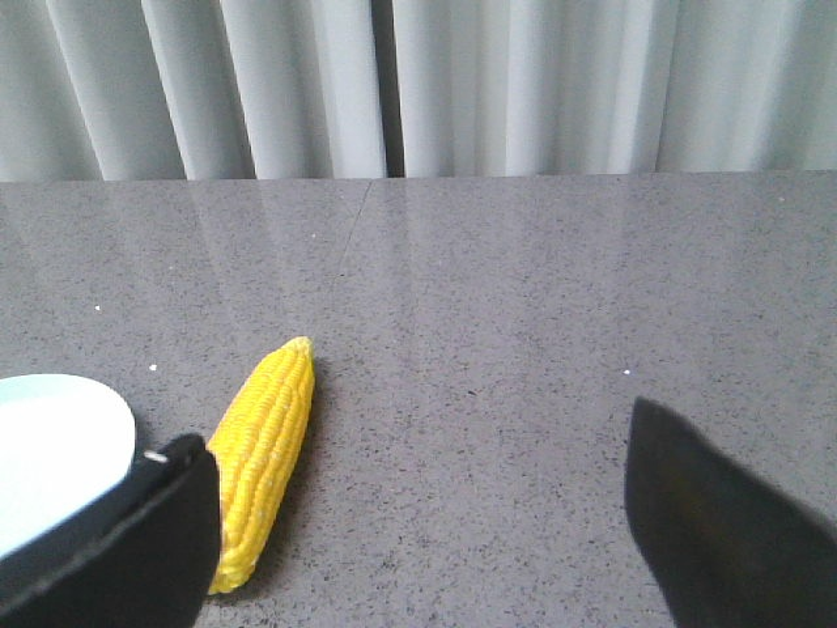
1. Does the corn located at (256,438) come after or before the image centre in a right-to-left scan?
after
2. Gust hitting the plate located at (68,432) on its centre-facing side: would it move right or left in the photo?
left
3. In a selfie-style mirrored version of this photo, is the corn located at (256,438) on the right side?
yes
